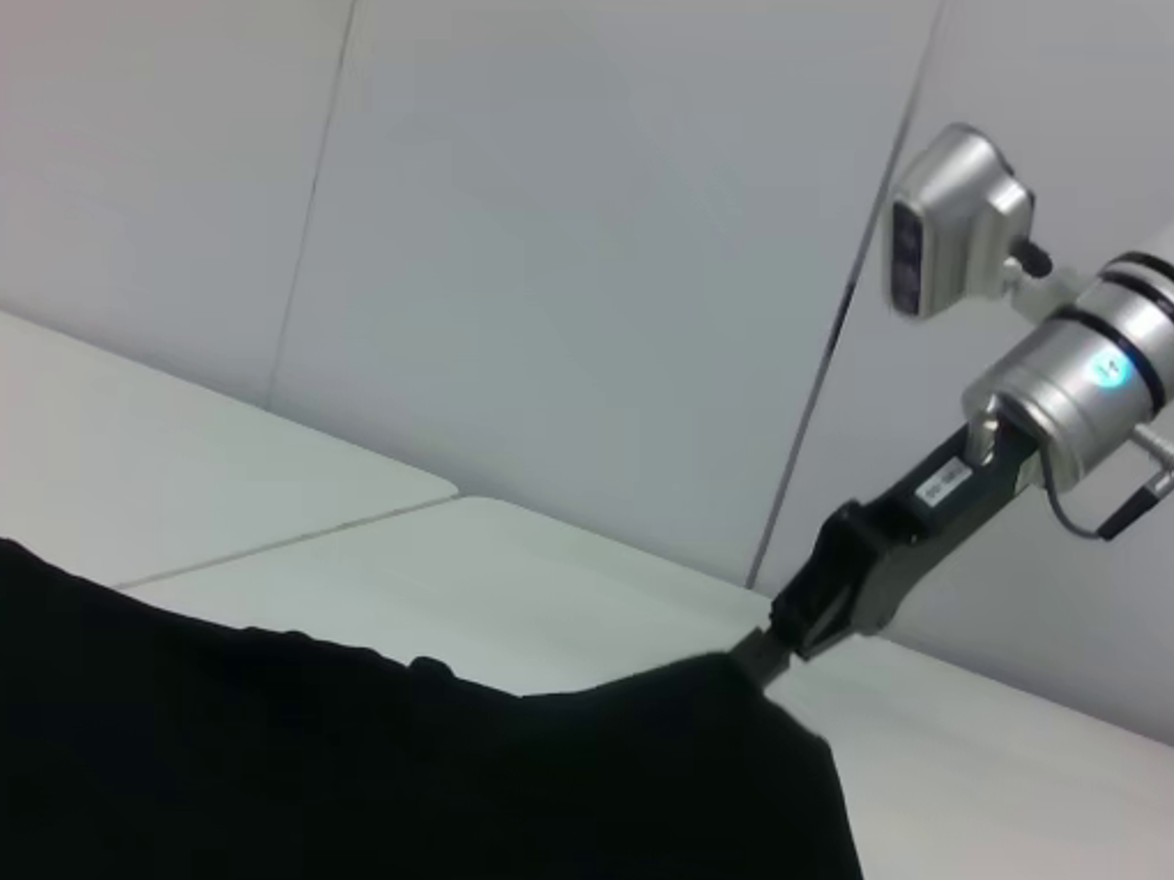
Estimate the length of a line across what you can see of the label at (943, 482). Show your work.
Real span ≈ 2.4 cm
Edge pixels: (922, 501), (965, 463)
Apparent span = √((965 - 922)² + (501 - 463)²) = 57 px
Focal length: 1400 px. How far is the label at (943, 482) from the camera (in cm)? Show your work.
Distance = focal length × real span / apparent span = 1400 × 2.4 / 57 = 58.9 cm
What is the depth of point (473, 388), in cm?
94.7
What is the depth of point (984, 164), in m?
0.590
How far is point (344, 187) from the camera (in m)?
0.963
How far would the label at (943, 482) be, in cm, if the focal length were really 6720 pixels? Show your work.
Distance = focal length × real span / apparent span = 6720 × 2.4 / 57 = 282.9 cm
